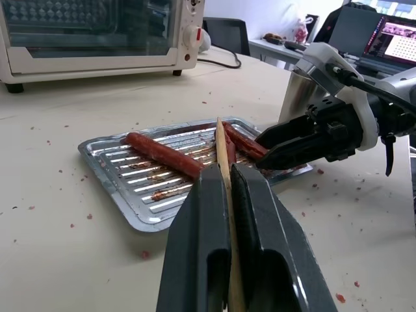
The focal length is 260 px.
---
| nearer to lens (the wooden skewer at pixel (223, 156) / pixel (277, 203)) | Pixel (277, 203). |
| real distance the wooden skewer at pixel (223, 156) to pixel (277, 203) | 5.1 cm. |
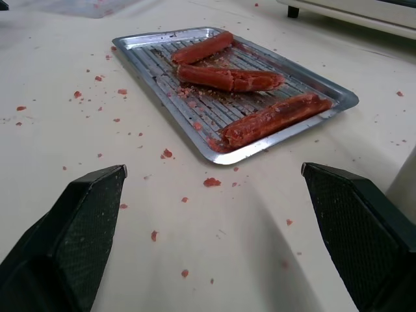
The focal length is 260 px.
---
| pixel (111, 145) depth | 17.1 cm. |
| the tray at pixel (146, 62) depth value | 26.0 cm. |
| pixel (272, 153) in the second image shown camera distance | 16.8 cm. |
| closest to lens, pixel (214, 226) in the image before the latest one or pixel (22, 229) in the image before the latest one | Pixel (214, 226) in the image before the latest one. |
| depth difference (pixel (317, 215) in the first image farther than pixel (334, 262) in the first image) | 4.2 cm. |
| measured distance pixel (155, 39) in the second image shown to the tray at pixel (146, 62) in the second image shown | 6.0 cm. |
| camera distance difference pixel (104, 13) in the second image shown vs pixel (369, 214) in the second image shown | 35.5 cm. |
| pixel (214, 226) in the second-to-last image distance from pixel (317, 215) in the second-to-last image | 19.3 cm. |
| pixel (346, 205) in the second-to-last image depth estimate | 24.5 cm. |
